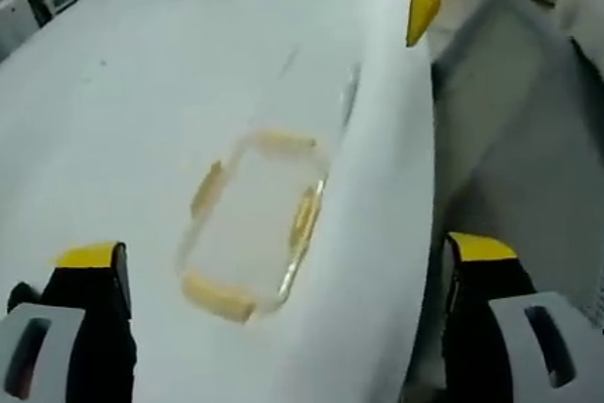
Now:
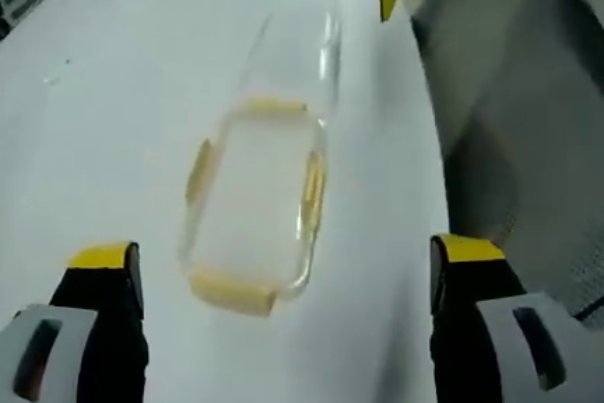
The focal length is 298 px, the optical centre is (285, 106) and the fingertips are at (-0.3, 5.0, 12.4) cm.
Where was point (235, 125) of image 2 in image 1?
[248, 150]
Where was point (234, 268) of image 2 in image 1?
[221, 278]
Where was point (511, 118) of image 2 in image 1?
[508, 178]
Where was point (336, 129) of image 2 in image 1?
[339, 167]
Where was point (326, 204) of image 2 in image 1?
[317, 233]
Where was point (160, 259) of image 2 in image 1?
[158, 259]
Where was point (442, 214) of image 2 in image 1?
[423, 260]
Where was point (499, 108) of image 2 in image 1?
[502, 167]
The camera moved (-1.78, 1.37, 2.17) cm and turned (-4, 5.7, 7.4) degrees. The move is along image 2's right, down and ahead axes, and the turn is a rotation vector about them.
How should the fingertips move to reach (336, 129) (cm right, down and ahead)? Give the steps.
Same point in image 1: (339, 167)
Lens distortion: too large to triangulate
Estimated depth ≈ 29.5 cm
Right of the camera = (x − centre x) × depth ÷ focal length = (336 − 285) × 29.5 ÷ 298 = 5.0 cm
Down from the camera = (y − centre y) × depth ÷ focal length = (129 − 106) × 29.5 ÷ 298 = 2.3 cm
Offset = (right, down, depth) − fingertips = (5.0, 2.3, 29.5) − (-0.3, 5.0, 12.4) = (5.3, -2.7, 17.1) cm
Between the fingers? no
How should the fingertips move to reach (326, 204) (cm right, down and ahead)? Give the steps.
Same point in image 1: (317, 233)
Lens distortion: too large to triangulate
Estimated depth ≈ 24.2 cm
Right of the camera ≈ 3.5 cm
Down from the camera ≈ 8.4 cm
Offset = (right, down, depth) − fingertips = (3.5, 8.4, 24.2) − (-0.3, 5.0, 12.4) = (3.8, 3.4, 11.8) cm
Between the fingers? no
